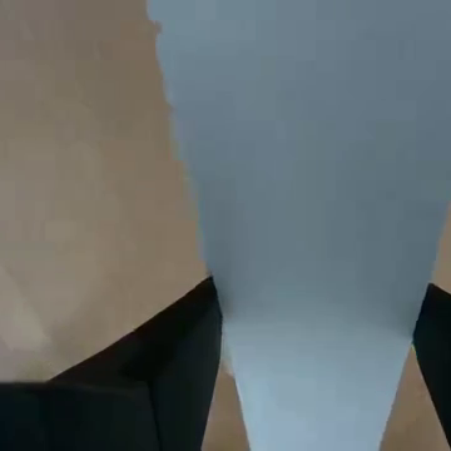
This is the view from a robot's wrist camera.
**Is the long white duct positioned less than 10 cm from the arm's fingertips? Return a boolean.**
true

